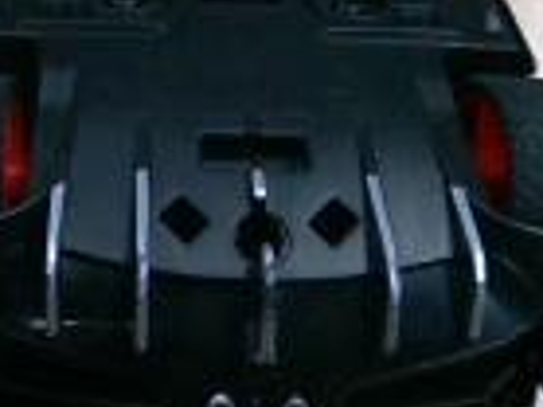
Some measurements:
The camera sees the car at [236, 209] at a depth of 7.4 cm.
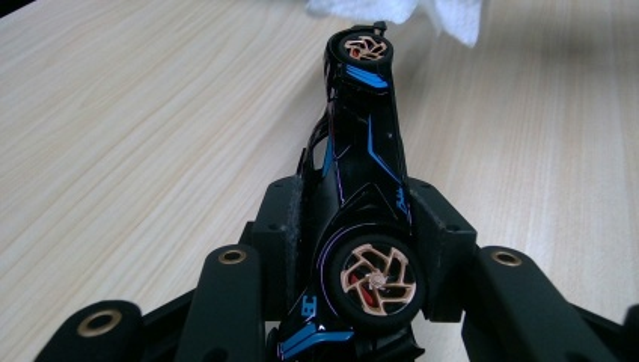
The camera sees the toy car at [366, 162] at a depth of 9.0 cm.
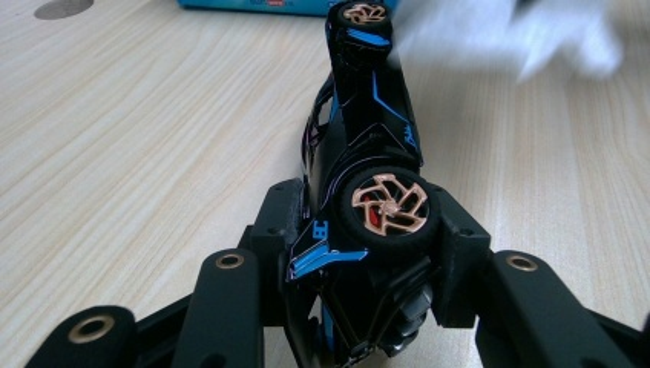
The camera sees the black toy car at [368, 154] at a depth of 8.9 cm.
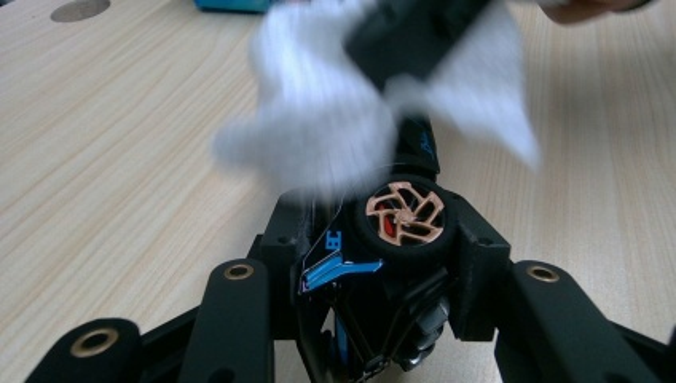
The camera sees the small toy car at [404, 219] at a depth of 8.1 cm.
